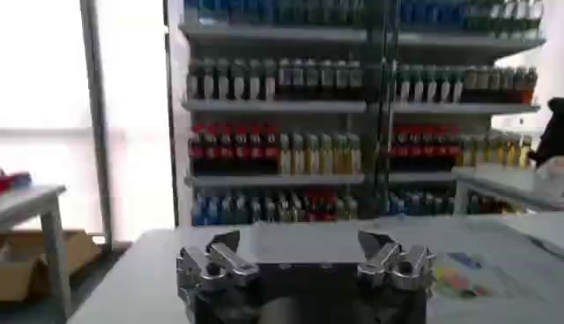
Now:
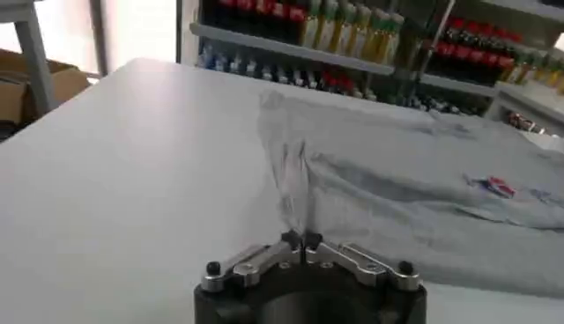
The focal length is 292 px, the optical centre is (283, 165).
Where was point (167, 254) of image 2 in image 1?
out of view
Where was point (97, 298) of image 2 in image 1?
out of view
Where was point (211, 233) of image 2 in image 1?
out of view
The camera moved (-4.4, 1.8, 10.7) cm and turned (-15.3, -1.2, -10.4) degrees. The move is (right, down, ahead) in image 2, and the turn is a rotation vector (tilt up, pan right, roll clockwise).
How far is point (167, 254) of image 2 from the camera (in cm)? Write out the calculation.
Match in image 1: out of view, so can't triangulate
Depth by eye ≈ 19.9 cm
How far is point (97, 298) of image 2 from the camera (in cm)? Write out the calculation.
Match in image 1: out of view, so can't triangulate
Depth by eye ≈ 16.5 cm
